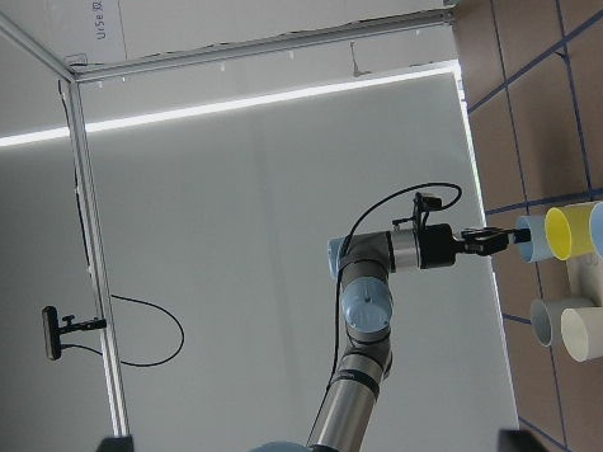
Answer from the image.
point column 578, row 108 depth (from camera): 36.5 in
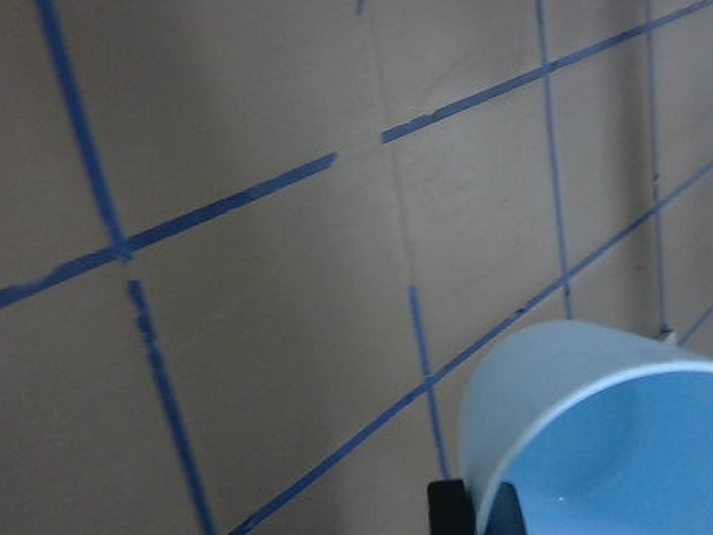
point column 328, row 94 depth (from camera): 23.1 in
